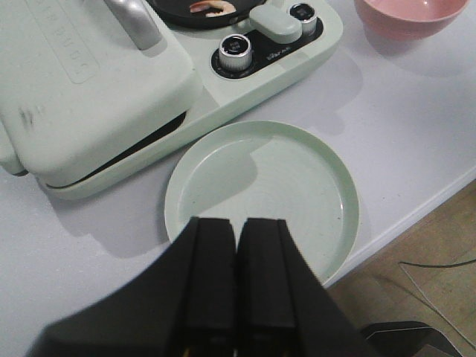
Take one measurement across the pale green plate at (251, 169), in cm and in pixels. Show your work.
Real span ~ 18.2 cm
Opposite edges: (176, 167), (358, 218)
Span in pixels = sqrt((358 - 176)**2 + (218 - 167)**2) = 189 px
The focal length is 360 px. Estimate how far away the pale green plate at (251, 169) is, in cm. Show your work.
Depth = focal length * real span / span in pixels = 360 * 18.2 / 189 = 34.7 cm
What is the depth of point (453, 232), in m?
1.13
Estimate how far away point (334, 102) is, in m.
0.43
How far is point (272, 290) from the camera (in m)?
0.08
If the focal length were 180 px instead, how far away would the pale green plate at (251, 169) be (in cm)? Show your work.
Depth = focal length * real span / span in pixels = 180 * 18.2 / 189 = 17.3 cm
